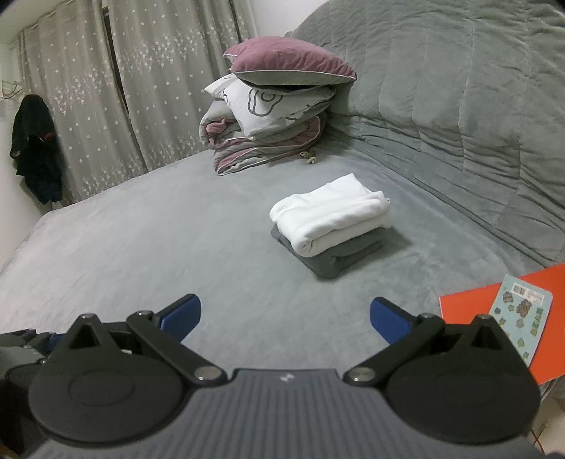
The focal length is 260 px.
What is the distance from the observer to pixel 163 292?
439 mm

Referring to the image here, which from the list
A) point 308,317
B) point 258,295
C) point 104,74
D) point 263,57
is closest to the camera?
point 308,317

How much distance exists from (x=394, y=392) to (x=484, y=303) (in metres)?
0.34

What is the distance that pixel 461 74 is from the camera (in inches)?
14.15

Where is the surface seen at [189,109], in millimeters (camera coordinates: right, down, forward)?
(-889, -1154, 2105)

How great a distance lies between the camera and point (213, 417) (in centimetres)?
4.1

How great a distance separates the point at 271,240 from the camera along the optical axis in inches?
20.60

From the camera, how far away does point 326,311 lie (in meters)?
0.35

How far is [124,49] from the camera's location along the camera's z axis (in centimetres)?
159.4

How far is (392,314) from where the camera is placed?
0.335 ft

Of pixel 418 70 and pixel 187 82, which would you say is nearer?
pixel 418 70

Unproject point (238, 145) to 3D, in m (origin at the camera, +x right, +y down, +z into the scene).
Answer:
(-0.184, -0.346, 0.964)

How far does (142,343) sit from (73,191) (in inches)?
114.01

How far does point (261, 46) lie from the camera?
0.68 m

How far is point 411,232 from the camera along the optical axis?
439 mm

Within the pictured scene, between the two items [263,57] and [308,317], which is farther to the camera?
[263,57]

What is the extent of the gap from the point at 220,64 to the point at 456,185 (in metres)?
2.31

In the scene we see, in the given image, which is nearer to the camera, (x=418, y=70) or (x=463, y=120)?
(x=463, y=120)

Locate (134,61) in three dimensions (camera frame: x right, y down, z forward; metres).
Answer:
(-1.367, -1.564, 1.698)

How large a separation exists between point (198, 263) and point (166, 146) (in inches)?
83.58

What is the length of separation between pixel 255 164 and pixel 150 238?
1.619 feet

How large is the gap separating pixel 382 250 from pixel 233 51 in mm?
1074

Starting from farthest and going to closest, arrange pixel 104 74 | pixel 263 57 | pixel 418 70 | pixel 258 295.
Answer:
1. pixel 104 74
2. pixel 263 57
3. pixel 418 70
4. pixel 258 295
